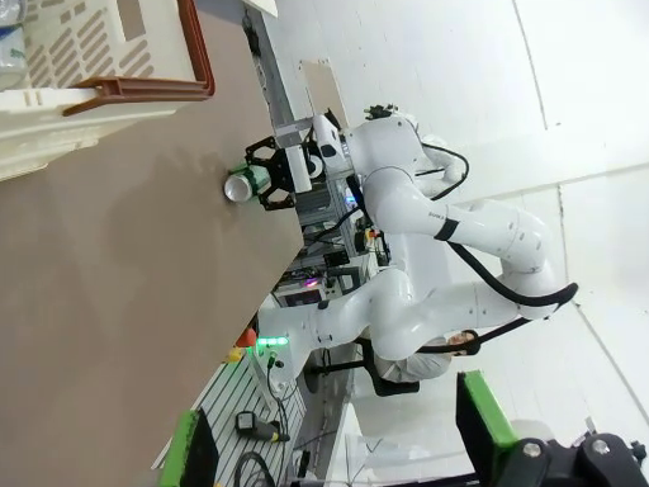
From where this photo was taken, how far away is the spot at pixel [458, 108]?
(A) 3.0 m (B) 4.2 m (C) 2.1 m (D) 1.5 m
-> (B)
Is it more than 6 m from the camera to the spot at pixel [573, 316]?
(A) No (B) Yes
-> (A)
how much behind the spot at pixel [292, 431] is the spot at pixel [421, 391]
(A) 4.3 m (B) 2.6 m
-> (B)
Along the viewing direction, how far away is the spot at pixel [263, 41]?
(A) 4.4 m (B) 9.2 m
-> (A)
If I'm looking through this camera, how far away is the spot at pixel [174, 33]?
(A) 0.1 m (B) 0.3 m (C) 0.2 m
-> (B)
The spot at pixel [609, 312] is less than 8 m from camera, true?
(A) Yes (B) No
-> (A)
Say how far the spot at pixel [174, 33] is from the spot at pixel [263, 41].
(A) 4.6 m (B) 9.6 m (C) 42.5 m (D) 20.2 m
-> (A)
